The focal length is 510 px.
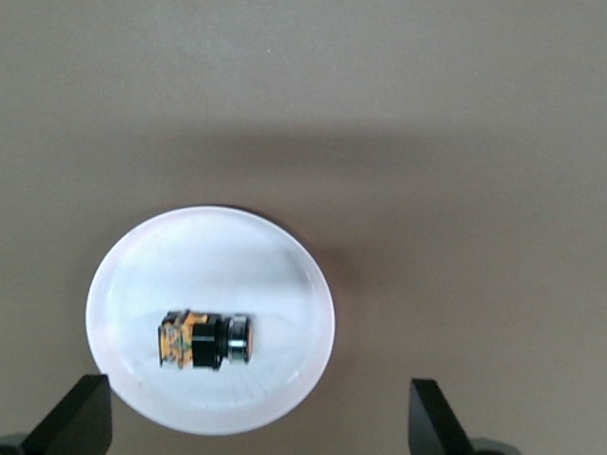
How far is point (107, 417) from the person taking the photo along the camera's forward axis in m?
0.148

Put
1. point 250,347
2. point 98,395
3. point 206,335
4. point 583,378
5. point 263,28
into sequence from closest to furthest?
point 98,395 → point 263,28 → point 206,335 → point 250,347 → point 583,378

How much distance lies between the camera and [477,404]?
16.79 inches

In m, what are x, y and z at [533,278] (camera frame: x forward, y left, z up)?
(0.399, -0.179, -0.039)

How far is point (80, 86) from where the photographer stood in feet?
1.145

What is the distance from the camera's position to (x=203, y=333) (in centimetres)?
37.1

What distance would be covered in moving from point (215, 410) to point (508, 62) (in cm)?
34.6

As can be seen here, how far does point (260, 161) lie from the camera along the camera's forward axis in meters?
0.368

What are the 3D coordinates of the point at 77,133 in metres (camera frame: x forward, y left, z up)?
(0.358, 0.162, 0.067)

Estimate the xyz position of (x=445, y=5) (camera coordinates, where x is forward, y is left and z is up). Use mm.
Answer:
(342, -97, 152)

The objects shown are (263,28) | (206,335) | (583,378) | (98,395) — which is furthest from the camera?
(583,378)

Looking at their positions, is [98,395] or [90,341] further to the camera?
[90,341]

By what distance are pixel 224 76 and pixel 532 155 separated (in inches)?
9.07

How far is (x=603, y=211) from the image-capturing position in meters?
0.386

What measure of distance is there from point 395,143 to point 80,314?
27.3 cm

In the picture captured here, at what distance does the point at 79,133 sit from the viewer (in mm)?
358

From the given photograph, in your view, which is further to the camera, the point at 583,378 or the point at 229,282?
the point at 583,378

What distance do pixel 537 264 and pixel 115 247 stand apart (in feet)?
1.038

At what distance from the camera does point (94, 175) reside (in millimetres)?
366

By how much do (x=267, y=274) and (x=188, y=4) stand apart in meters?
0.200

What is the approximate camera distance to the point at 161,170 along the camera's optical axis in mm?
367

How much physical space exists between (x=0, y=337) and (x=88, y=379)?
31.2 cm

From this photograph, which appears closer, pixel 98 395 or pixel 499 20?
pixel 98 395
